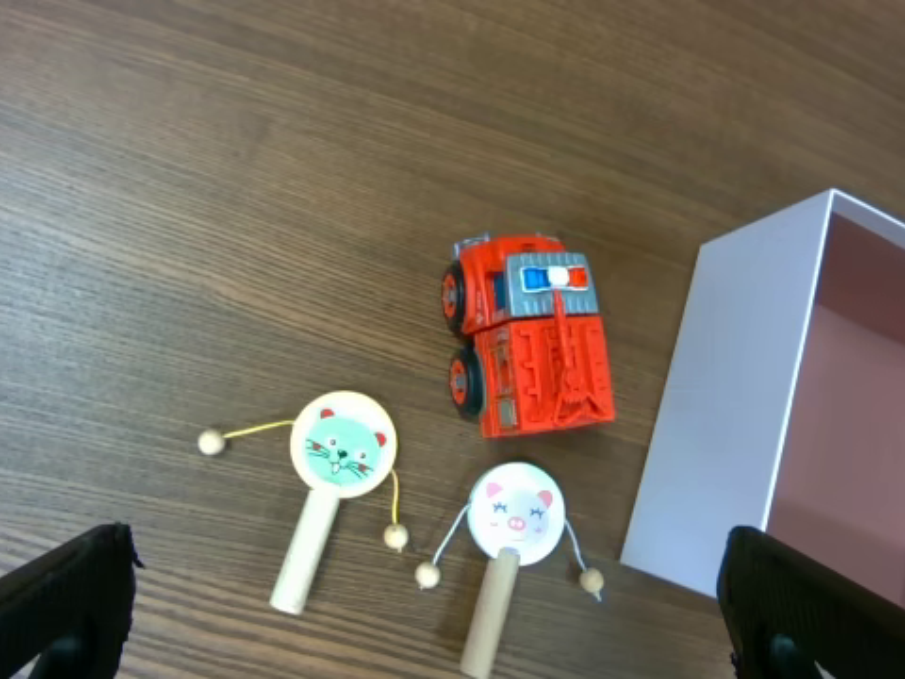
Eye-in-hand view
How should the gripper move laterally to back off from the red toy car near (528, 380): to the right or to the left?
left

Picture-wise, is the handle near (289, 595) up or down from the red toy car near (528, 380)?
down

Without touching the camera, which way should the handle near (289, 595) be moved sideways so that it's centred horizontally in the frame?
right

